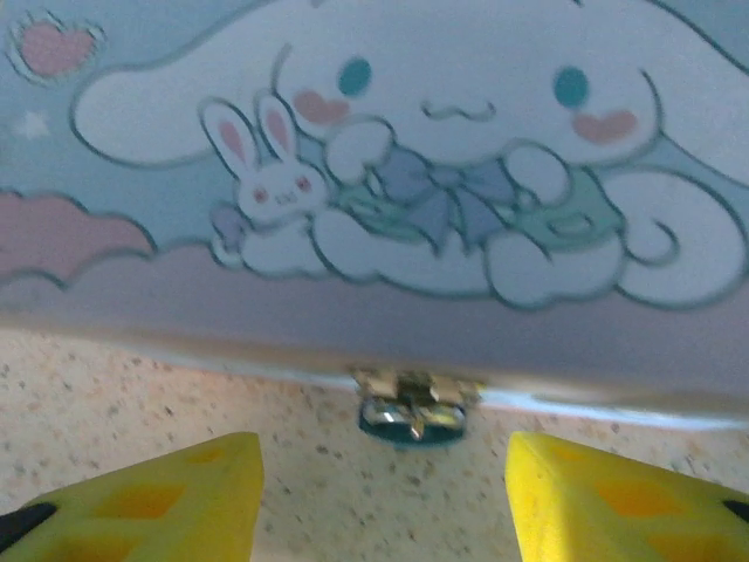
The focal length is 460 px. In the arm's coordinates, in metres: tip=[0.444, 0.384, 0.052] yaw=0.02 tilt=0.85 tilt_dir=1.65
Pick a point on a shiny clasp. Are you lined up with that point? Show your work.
Shiny clasp: pixel (416, 385)
Spot straight below the gripper: (391, 461)
Gap right in the image ≈ 0.007 m
Gap up in the image ≈ 0.010 m
Image right, in the arm's axes = (cos(yaw), sin(yaw)) = (cos(0.02), sin(0.02)) = (1.000, 0.020)
Image up, in the arm's axes = (-sin(yaw), cos(yaw)) = (-0.020, 1.000)
Move = gap right × image right + gap up × image up = 0.007 × (1.000, 0.020) + 0.010 × (-0.020, 1.000) = (0.007, 0.010) m
Target = tip + move = (0.444, 0.384) + (0.007, 0.010) = (0.451, 0.394) m
Distance to move = √(0.007² + 0.010²) = 0.012 m
Lined up (within 0.02 m)? 0.012 < 0.02, so yes
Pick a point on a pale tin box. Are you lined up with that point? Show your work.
Pale tin box: pixel (375, 176)
Spot straight below the gripper: (391, 461)
Gap right in the image ≈ 0.002 m
Gap up in the image ≈ 0.038 m
Image right, in the arm's axes = (cos(yaw), sin(yaw)) = (cos(0.02), sin(0.02)) = (1.000, 0.020)
Image up, in the arm's axes = (-sin(yaw), cos(yaw)) = (-0.020, 1.000)
Move = gap right × image right + gap up × image up = 0.002 × (1.000, 0.020) + 0.038 × (-0.020, 1.000) = (0.001, 0.038) m
Target = tip + move = (0.444, 0.384) + (0.001, 0.038) = (0.445, 0.422) m
Distance to move = √(0.001² + 0.038²) = 0.038 m
Lined up (within 0.02 m)? 0.038 ≥ 0.02, so no
